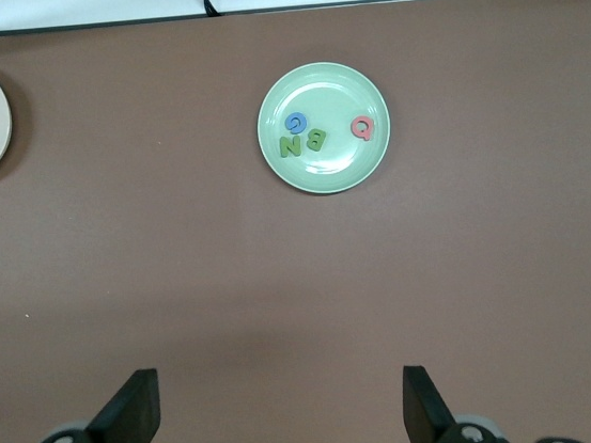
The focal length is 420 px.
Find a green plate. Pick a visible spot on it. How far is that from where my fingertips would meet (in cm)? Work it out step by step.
Where the fingertips would meet: at (281, 374), depth: about 16.4 cm
Green plate: at (311, 147), depth: about 63.1 cm
Ahead = object depth - fingertip depth = 63.1 - 16.4 = 46.7 cm
Right of the fingertips: about 1.6 cm
Down from the fingertips: about -17.5 cm
Distance = sqrt(ahead^2 + right^2 + down^2) = sqrt(46.7^2 + 1.6^2 + (-17.5)^2) = 49.9 cm
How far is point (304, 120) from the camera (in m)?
0.63
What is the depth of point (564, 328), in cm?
62.4
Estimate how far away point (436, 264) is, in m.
0.63
